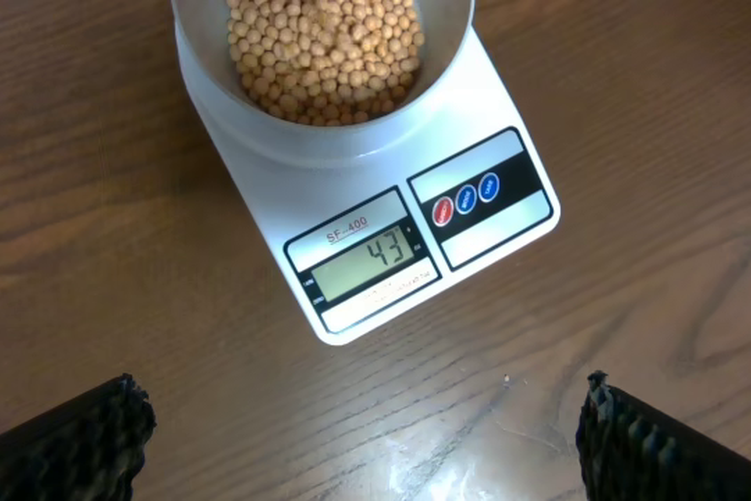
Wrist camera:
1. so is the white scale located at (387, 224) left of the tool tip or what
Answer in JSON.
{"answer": false}
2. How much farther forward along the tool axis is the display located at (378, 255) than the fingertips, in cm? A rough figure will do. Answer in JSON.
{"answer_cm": 14}
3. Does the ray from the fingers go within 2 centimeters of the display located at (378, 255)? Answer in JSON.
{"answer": false}
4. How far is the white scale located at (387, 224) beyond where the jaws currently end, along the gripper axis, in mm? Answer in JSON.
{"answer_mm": 148}
